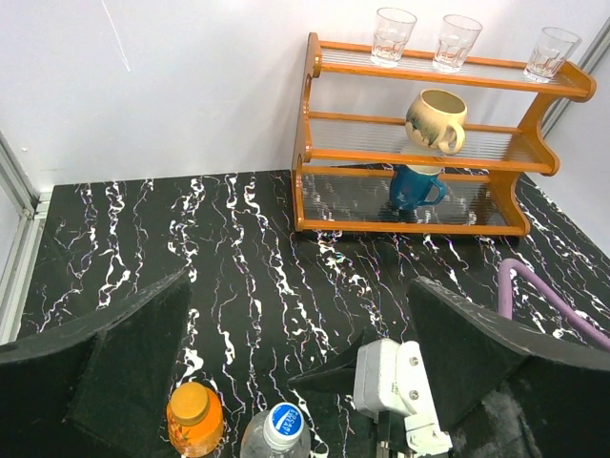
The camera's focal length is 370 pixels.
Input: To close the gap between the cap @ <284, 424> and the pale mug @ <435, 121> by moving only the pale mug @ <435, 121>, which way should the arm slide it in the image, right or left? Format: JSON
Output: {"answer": "left"}
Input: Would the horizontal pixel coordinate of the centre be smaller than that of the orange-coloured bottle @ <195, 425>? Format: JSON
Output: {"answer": "no"}
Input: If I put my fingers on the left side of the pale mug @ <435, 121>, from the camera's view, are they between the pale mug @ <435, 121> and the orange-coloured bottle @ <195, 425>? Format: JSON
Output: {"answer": "yes"}
